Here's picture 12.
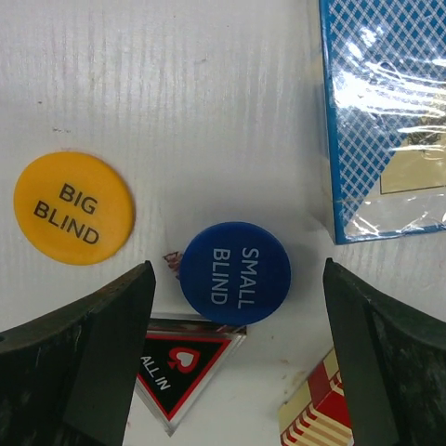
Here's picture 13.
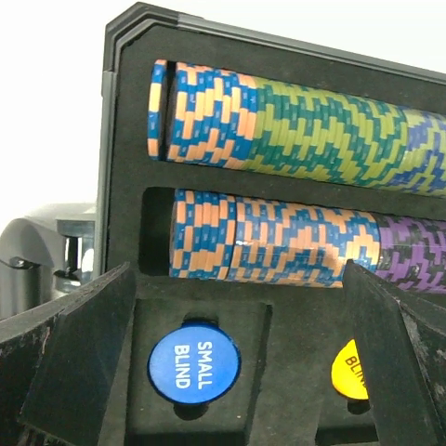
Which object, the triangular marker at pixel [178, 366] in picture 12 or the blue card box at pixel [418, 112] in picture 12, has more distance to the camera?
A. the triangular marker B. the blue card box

A

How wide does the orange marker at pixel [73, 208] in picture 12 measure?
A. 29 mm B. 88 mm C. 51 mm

C

